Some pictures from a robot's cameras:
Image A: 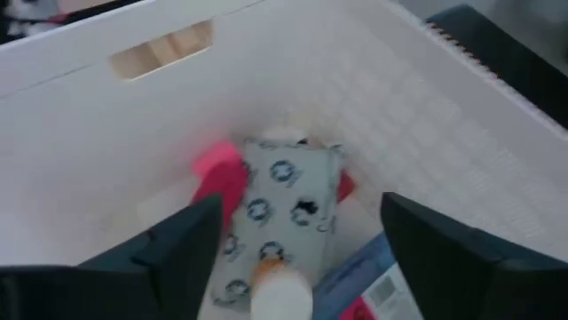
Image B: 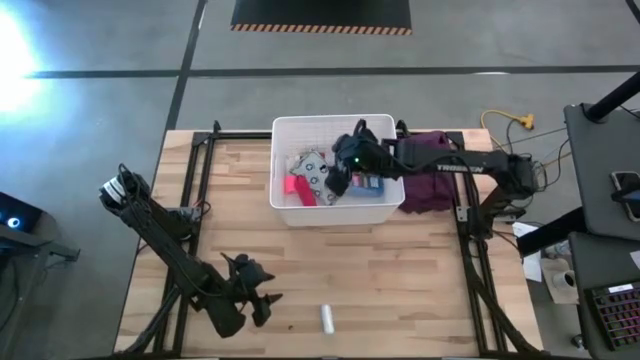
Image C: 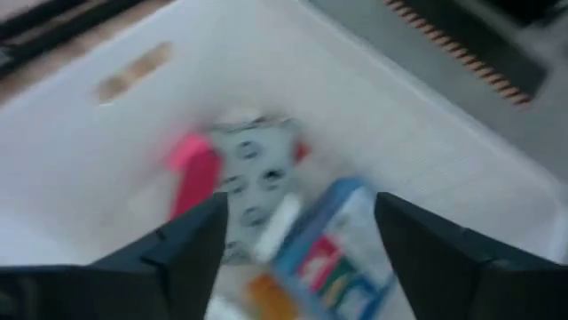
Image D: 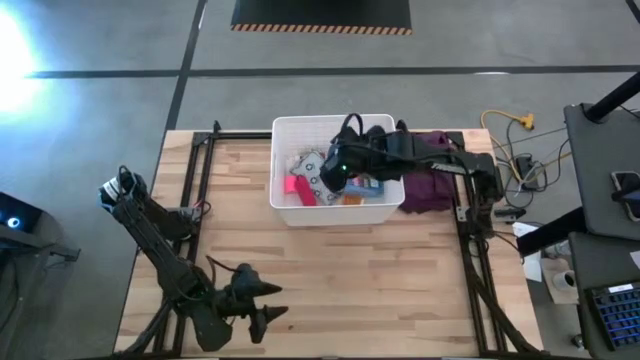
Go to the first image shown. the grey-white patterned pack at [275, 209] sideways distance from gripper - Left: 1.8 centimetres
